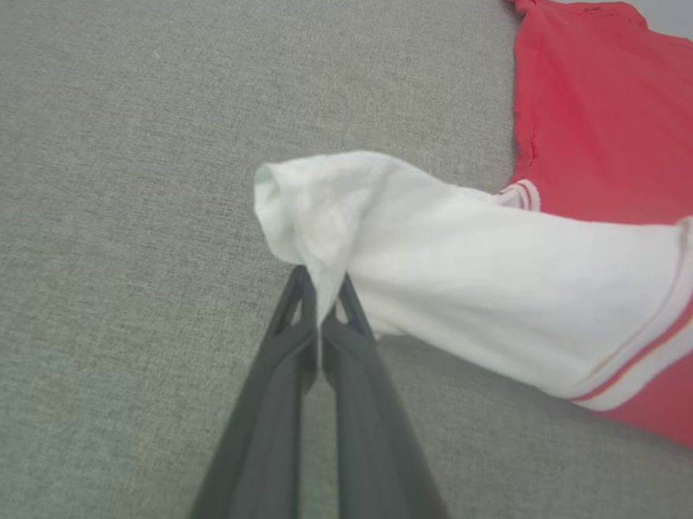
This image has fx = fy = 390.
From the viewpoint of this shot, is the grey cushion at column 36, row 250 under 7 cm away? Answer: No
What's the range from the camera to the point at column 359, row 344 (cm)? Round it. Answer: Depth: 7 cm.
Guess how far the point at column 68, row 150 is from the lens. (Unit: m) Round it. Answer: I'd estimate 0.17 m.
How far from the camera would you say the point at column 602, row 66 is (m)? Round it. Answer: Depth: 0.27 m.
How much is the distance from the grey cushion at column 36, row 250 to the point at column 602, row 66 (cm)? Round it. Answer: Roughly 36 cm.
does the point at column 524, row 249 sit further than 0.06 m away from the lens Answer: Yes
